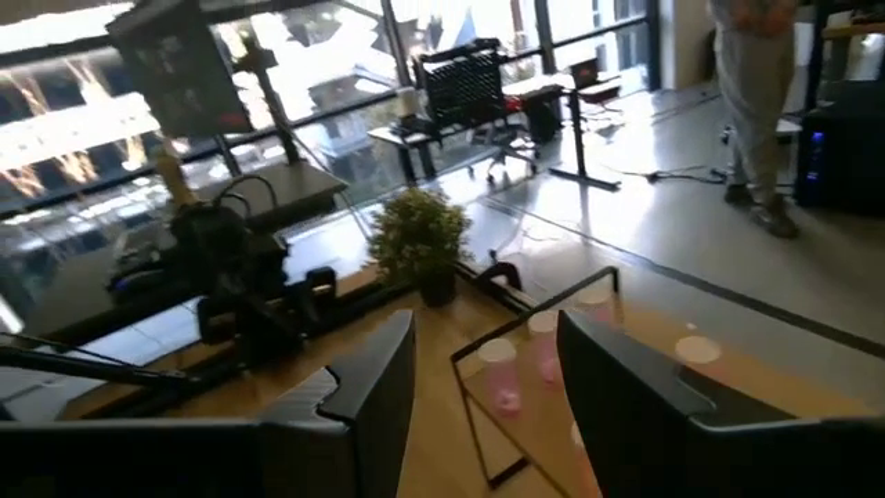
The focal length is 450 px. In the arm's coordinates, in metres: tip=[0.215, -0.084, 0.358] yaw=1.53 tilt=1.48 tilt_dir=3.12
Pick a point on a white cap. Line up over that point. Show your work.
White cap: pixel (495, 352)
Where the gripper would land: below the image
Offset right in the image: about -0.011 m
Offset up in the image: about 0.185 m
Image right, in the arm's axes = (cos(yaw), sin(yaw)) = (cos(1.53), sin(1.53)) = (0.041, 0.999)
Image up, in the arm's axes = (-sin(yaw), cos(yaw)) = (-0.999, 0.041)
Move = offset right * image right + offset up * image up = -0.011 * (0.041, 0.999) + 0.185 * (-0.999, 0.041) = (-0.185, -0.003) m
New position = tip + move = (0.215, -0.084) + (-0.185, -0.003) = (0.030, -0.087) m
Length of the move = sqrt((-0.185)^2 + (-0.003)^2) = 0.185 m
Lined up before moving (within 0.02 m)? 0.185 >= 0.02, so no
